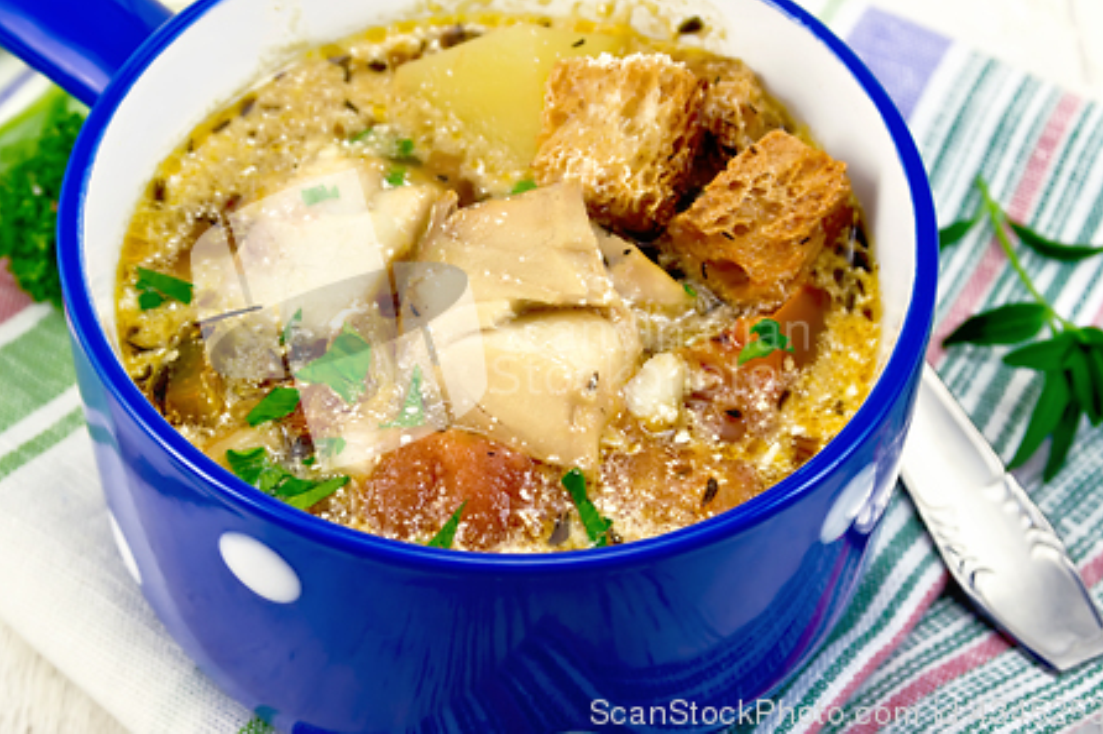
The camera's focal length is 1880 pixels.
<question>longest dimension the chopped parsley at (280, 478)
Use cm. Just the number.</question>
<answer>1.5</answer>
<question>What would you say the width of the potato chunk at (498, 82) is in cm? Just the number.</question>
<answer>2.3</answer>
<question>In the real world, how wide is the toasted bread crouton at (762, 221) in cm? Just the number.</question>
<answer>2.0</answer>
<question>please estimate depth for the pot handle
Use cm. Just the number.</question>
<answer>29.0</answer>
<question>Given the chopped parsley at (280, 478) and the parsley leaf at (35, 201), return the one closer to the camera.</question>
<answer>chopped parsley</answer>
